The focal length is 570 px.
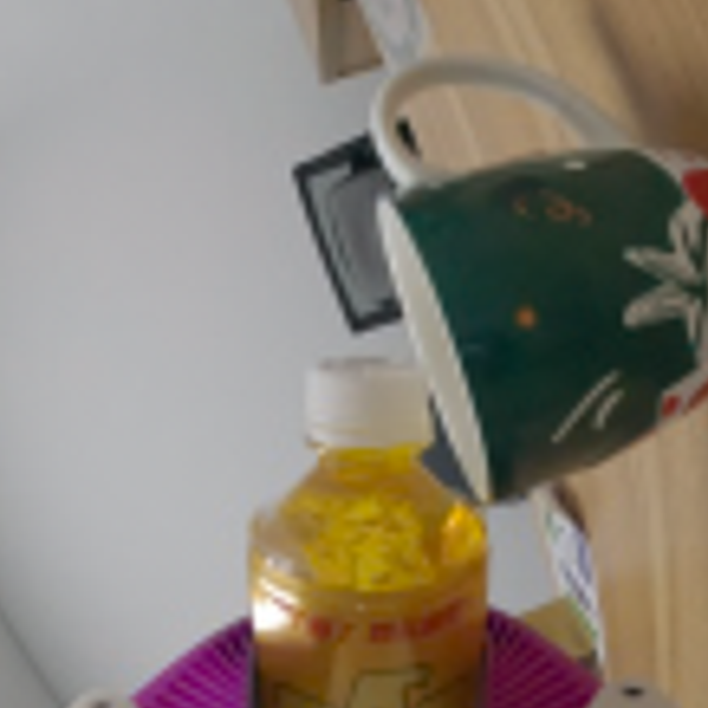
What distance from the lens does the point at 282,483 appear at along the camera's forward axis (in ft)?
5.408

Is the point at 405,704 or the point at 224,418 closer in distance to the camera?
the point at 405,704

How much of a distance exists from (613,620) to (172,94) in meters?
1.707

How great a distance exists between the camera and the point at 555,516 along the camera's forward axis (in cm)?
46.9

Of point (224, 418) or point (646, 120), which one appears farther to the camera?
point (224, 418)

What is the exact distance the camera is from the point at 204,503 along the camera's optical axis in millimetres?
1650

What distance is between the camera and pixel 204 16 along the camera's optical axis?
1502 millimetres

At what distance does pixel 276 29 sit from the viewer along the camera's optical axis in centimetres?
151.7

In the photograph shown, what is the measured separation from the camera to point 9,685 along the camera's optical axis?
1.578 m

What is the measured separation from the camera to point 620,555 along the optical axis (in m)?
0.342

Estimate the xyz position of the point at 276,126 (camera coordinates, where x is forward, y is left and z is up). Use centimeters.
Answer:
(155.2, 22.9, 66.3)

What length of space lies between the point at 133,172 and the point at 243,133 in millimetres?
353

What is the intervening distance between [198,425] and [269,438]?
21.8 centimetres

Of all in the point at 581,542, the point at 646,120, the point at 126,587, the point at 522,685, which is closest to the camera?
the point at 522,685

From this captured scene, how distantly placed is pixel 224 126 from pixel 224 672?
1660 millimetres

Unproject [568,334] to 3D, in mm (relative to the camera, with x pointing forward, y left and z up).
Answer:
(102, -40, 4)

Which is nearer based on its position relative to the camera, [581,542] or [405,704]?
[405,704]

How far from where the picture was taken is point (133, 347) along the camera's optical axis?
1.607 metres

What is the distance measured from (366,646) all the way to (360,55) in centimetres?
124.0

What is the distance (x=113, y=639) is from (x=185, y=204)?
1480 millimetres

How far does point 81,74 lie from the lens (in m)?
1.478

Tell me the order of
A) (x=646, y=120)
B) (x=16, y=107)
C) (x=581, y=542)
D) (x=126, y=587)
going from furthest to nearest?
(x=126, y=587) > (x=16, y=107) > (x=581, y=542) > (x=646, y=120)

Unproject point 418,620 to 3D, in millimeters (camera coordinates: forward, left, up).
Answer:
(99, -12, -50)
